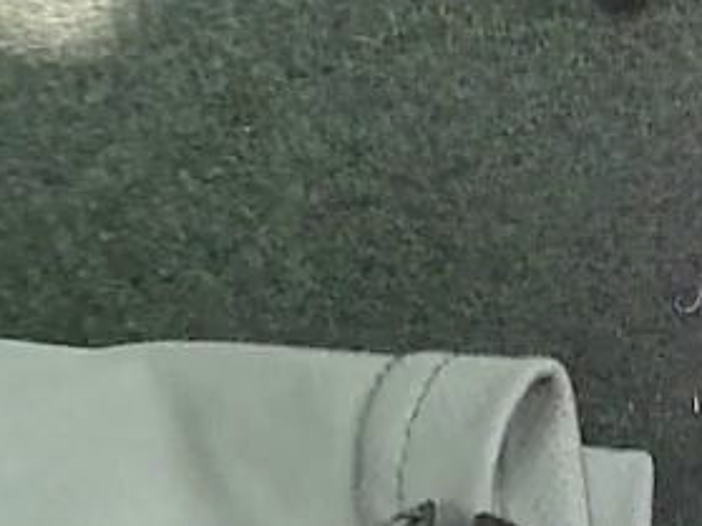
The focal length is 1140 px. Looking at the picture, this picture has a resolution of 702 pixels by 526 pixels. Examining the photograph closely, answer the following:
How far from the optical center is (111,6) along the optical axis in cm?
18.2

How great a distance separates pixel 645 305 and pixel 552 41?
42mm

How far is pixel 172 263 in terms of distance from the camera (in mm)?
183

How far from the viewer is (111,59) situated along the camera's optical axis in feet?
0.599

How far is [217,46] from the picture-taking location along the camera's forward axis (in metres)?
0.180

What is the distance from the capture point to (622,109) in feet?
0.554

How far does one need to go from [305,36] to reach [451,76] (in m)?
0.023

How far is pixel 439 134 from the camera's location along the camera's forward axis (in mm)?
174

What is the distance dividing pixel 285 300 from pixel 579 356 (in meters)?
0.046

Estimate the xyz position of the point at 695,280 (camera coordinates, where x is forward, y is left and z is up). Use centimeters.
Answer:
(16.8, -5.2, -0.2)

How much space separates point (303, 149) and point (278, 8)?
0.021 metres

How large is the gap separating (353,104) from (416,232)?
21 millimetres

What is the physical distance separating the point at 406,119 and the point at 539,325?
37mm

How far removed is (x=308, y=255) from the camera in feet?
0.587

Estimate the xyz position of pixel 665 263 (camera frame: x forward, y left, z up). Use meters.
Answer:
(0.169, -0.047, 0.000)

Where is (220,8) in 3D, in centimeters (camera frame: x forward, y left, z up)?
(17.9, 1.9, 3.8)

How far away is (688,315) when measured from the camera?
0.168 meters

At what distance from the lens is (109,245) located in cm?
18.5
